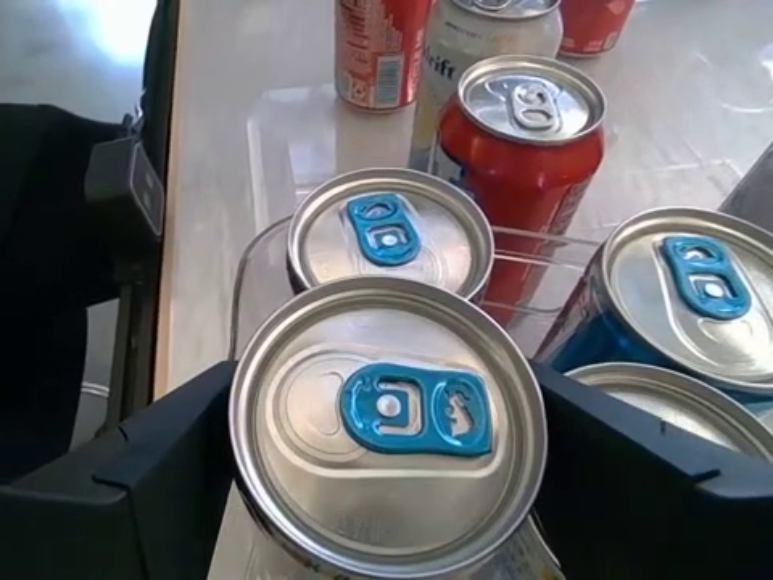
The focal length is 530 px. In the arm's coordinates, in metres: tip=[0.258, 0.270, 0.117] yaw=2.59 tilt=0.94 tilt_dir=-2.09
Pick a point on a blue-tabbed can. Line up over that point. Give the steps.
Blue-tabbed can: pixel (387, 410)
Where the gripper would land: (381, 378)
Error right in the image ~ -0.001 m
Error up in the image ~ -0.015 m
Image right, in the arm's axes = (cos(yaw), sin(yaw)) = (cos(2.59), sin(2.59)) = (-0.852, 0.524)
Image up, in the arm's axes = (-sin(yaw), cos(yaw)) = (-0.524, -0.852)
Move = error right * image right + error up * image up = -0.001 * (-0.852, 0.524) + (-0.015) * (-0.524, -0.852) = (0.009, 0.012) m
New position = tip + move = (0.258, 0.270) + (0.009, 0.012) = (0.267, 0.282) m
Length of the move = sqrt(0.009**2 + 0.012**2) = 0.015 m
Already lined up (within 0.02 m)? 0.015 < 0.02, so yes
